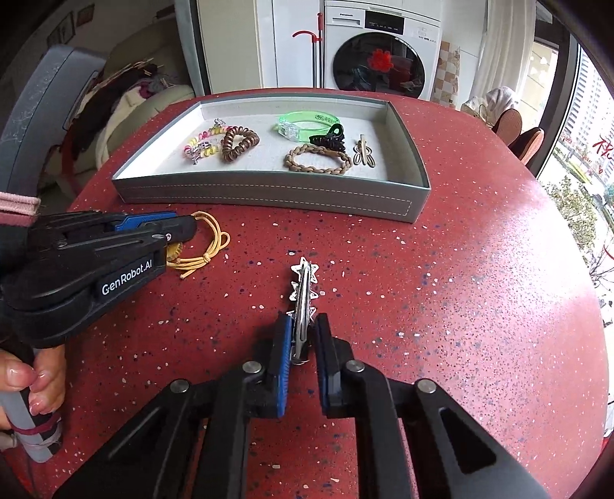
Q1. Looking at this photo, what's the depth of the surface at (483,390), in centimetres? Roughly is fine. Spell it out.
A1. Ten centimetres.

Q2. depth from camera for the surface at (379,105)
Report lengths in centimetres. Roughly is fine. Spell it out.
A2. Twenty-six centimetres.

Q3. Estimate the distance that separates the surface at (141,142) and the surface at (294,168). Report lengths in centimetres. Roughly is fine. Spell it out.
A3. Thirty-three centimetres.

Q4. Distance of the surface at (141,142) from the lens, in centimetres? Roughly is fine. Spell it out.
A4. Thirty-one centimetres.

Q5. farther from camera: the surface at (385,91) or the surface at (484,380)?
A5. The surface at (385,91).

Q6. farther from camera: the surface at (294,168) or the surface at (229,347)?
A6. The surface at (294,168).

